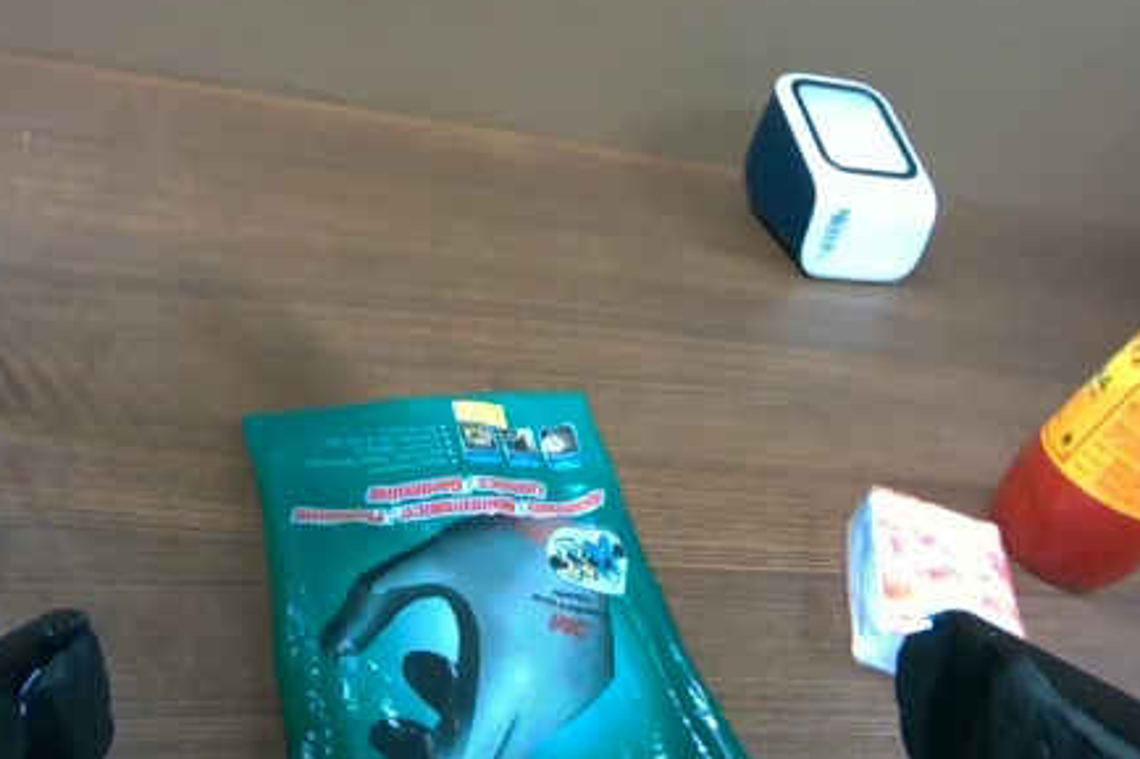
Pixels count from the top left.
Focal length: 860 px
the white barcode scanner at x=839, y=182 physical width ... 11 cm
